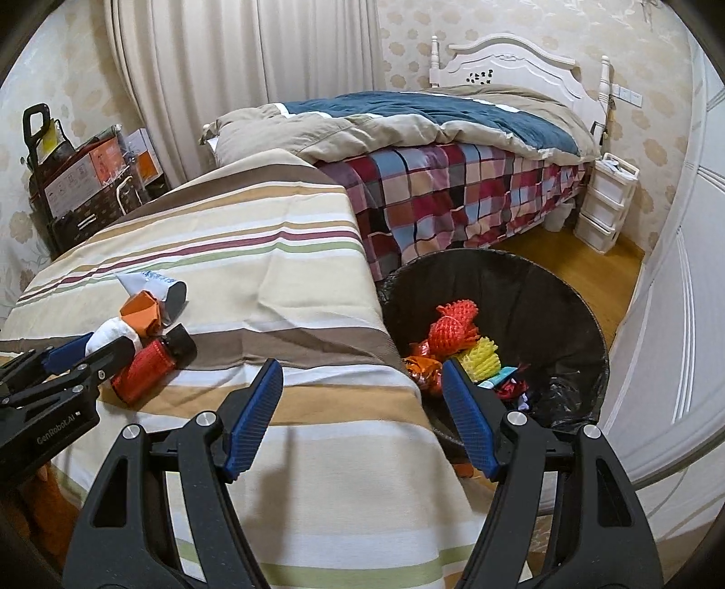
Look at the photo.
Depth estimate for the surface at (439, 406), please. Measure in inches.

11.4 inches

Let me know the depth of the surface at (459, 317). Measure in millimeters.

316 millimeters

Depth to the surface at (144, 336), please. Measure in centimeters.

16.3 centimeters

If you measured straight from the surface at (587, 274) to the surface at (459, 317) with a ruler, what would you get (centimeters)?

134.1 centimeters

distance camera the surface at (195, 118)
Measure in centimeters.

135.4 centimeters

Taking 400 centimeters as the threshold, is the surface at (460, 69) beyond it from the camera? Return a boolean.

false

